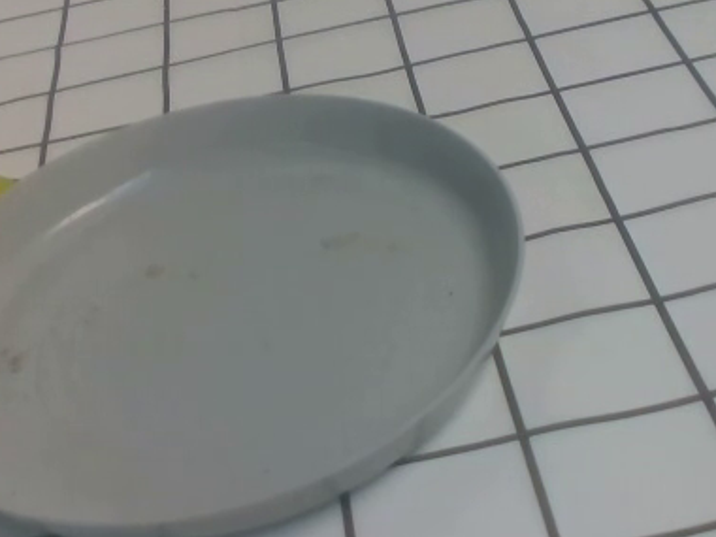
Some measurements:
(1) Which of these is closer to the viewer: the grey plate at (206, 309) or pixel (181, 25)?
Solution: Between the grey plate at (206, 309) and pixel (181, 25), the lens is nearest to the grey plate at (206, 309).
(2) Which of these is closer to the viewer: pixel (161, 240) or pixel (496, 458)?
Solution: Between pixel (161, 240) and pixel (496, 458), the lens is nearest to pixel (496, 458).
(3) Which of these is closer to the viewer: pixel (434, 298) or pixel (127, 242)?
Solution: Between pixel (434, 298) and pixel (127, 242), the lens is nearest to pixel (434, 298).
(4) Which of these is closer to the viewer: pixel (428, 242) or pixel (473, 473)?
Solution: Between pixel (428, 242) and pixel (473, 473), the lens is nearest to pixel (473, 473).
